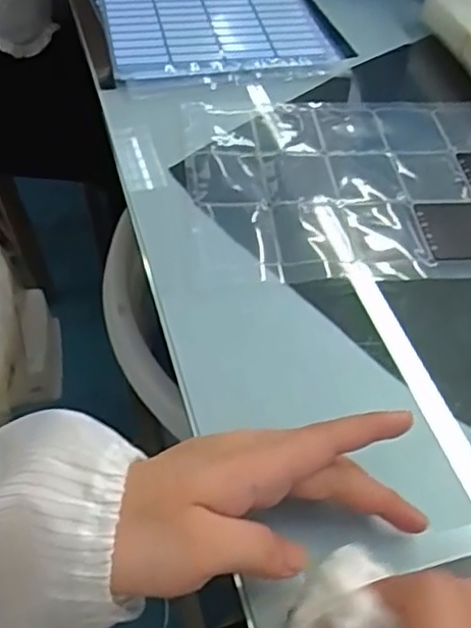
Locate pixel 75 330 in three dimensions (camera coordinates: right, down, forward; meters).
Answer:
(-0.284, 0.028, 1.180)

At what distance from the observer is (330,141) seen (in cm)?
52.0

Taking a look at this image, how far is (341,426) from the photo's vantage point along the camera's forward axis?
304 mm

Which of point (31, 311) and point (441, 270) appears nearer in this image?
point (441, 270)

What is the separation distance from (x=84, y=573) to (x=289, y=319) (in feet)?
0.658

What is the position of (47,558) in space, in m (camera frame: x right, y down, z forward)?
(-0.072, 0.092, 0.260)

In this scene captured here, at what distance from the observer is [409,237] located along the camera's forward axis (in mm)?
460

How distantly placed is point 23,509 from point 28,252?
123.7cm

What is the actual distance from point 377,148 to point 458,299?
0.158 metres

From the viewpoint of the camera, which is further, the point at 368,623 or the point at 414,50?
the point at 414,50

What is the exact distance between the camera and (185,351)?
0.409m

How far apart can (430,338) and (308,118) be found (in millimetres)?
226

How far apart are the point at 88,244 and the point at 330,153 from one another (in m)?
0.999

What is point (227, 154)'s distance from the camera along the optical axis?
0.498 meters

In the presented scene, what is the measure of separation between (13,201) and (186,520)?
1.187 m

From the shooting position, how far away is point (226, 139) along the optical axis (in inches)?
19.94

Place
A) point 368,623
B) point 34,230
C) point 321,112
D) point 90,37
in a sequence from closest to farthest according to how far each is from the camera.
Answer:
point 368,623 < point 321,112 < point 90,37 < point 34,230

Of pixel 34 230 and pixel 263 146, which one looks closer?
pixel 263 146

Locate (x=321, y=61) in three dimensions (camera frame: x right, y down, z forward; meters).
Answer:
(0.078, -0.227, 0.578)

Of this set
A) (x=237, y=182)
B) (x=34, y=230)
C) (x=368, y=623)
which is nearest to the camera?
(x=368, y=623)

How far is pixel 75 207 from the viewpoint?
1354 mm

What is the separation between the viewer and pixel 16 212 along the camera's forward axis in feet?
4.414

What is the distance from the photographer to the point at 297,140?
51.5 centimetres
